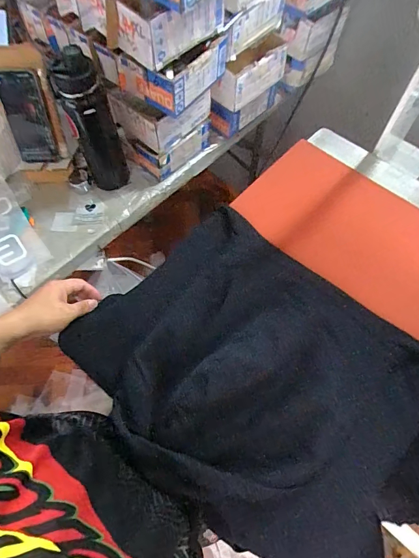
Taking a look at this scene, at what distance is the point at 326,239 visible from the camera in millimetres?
625

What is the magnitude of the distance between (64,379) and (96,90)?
1.125 metres

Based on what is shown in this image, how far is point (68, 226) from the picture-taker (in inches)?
30.38

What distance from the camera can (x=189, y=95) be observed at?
689 millimetres

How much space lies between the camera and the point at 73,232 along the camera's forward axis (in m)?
0.768

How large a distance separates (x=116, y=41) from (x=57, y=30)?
160mm

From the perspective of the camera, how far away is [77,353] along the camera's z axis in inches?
21.29

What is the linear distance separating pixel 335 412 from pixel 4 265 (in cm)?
64.8

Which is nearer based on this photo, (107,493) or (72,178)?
(107,493)

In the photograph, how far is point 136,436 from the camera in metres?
0.437

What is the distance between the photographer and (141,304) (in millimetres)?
563

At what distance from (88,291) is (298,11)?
0.741 meters

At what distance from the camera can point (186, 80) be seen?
63.6cm

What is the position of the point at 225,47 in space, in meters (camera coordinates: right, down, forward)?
(0.029, -0.425, 0.683)

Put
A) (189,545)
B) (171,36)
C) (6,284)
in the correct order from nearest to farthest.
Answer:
(189,545), (171,36), (6,284)

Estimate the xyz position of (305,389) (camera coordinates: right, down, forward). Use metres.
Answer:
(0.122, 0.141, 0.462)

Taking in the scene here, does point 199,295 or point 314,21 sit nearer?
point 199,295

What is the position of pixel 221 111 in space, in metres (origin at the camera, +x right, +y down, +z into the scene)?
(0.027, -0.383, 0.847)

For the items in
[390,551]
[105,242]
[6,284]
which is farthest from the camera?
[390,551]

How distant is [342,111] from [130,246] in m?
0.783

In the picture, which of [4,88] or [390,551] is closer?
[4,88]

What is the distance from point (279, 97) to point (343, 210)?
0.470m

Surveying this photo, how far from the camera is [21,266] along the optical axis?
2.329ft
